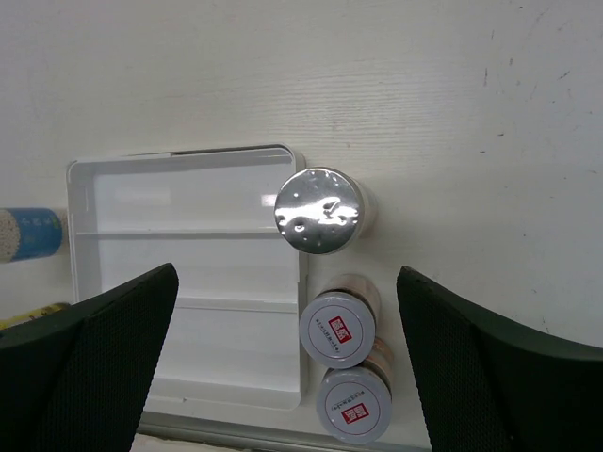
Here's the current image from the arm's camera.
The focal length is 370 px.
how far sideways is the white tray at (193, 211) from the tool tip
Give it in m.
left by 0.118 meters
how far is the white tray in front of gripper along the direction its pointing
Give it in m.
approx. 0.200 meters
